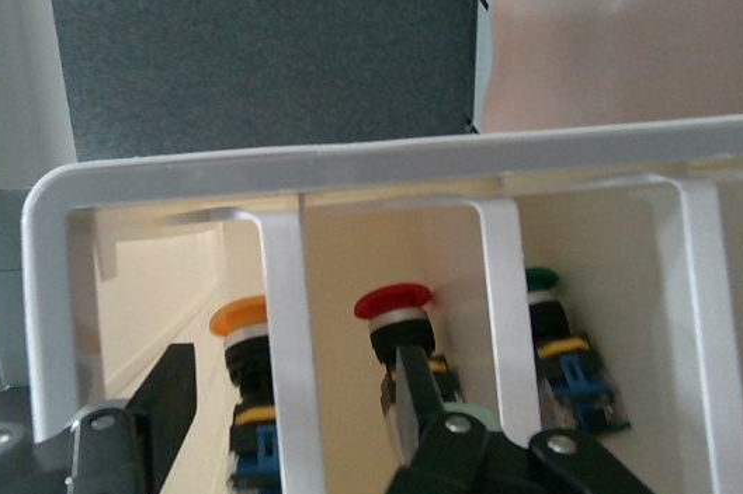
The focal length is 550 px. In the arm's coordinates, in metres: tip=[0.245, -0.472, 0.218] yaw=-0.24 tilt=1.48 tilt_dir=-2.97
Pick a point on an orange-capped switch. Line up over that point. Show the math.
Orange-capped switch: pixel (239, 322)
Going straight down, the gripper lands at: (502, 369)
Error right in the image ≈ -0.058 m
Error up in the image ≈ -0.024 m (measured in the arm's xy plane; from this camera angle, the point appears above the landing spot)
Image right, in the arm's axes = (cos(yaw), sin(yaw)) = (cos(-0.24), sin(-0.24)) = (0.971, -0.238)
Image up, in the arm's axes = (-sin(yaw), cos(yaw)) = (0.238, 0.971)
Move = error right × image right + error up × image up = -0.058 × (0.971, -0.238) + (-0.024) × (0.238, 0.971) = (-0.062, -0.009) m
New position = tip + move = (0.245, -0.472) + (-0.062, -0.009) = (0.183, -0.481) m
Distance to move = √((-0.062)² + (-0.009)²) = 0.063 m
Lined up to begin with (within 0.02 m)? 0.063 ≥ 0.02, so no
